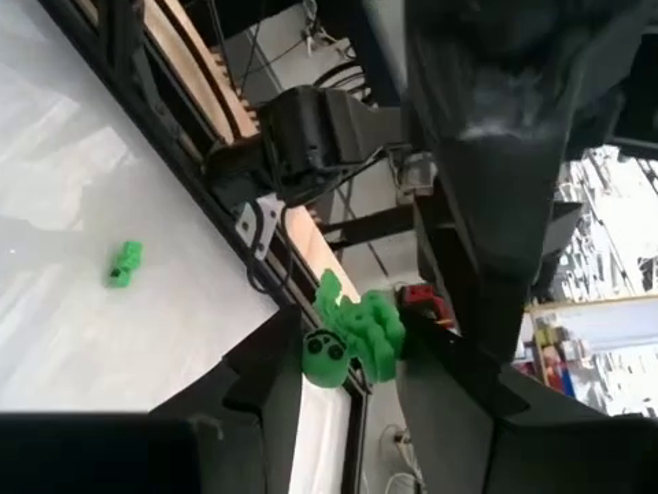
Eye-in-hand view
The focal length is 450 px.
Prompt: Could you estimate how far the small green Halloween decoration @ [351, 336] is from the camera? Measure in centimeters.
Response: About 10.9cm

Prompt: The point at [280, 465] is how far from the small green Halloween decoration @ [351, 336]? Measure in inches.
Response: About 1.6in

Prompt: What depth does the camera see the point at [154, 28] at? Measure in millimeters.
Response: About 396mm

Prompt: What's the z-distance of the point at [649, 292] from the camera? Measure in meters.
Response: About 3.948m

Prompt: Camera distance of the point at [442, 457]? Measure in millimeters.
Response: About 75mm

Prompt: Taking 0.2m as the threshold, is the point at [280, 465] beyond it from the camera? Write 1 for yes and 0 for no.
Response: 0

